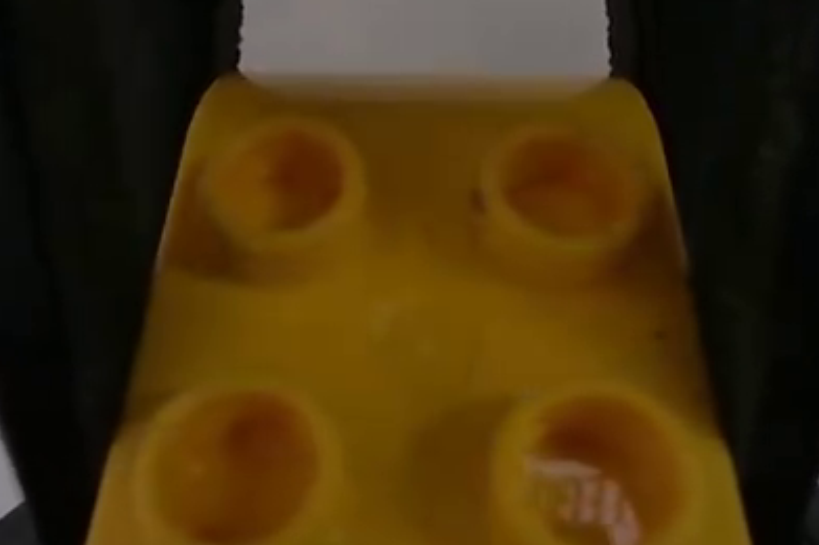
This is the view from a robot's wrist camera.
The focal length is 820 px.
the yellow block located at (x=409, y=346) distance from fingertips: 4.1 centimeters
